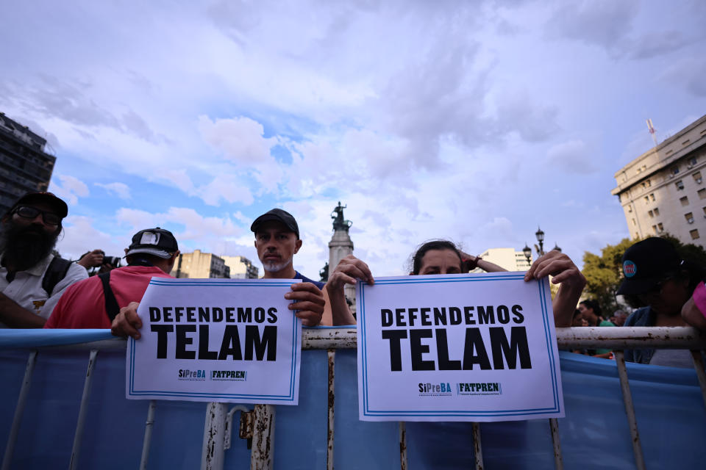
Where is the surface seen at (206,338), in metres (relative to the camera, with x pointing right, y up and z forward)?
(-0.71, -0.50, 1.66)

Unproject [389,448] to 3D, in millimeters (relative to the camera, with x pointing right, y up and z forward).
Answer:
(159, -932, 1502)

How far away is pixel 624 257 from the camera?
83.5 inches

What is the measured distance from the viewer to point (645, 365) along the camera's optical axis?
1.47 meters

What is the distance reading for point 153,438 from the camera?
1.62 meters

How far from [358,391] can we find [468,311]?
0.60 m

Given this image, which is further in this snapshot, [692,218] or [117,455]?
[692,218]

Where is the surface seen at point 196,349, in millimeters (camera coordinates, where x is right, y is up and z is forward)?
(-750, -549, 1652)

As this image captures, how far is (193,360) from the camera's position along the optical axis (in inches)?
64.6

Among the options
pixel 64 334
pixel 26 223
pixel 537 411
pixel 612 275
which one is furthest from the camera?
pixel 612 275

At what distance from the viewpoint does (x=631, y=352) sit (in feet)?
7.30

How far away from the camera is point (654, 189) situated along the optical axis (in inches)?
1703

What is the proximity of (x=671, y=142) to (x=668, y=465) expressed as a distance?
56.9m

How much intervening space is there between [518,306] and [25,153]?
7132cm

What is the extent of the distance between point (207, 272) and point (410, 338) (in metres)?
72.3

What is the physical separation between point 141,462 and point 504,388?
1.62m

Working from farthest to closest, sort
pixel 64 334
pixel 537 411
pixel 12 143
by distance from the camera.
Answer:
pixel 12 143 → pixel 64 334 → pixel 537 411

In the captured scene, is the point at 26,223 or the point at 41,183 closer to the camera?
the point at 26,223

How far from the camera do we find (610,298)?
2988cm

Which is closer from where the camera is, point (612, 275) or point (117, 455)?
point (117, 455)

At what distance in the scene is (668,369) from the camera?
1.48m

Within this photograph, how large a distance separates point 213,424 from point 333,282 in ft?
2.65

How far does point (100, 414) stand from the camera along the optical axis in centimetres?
170
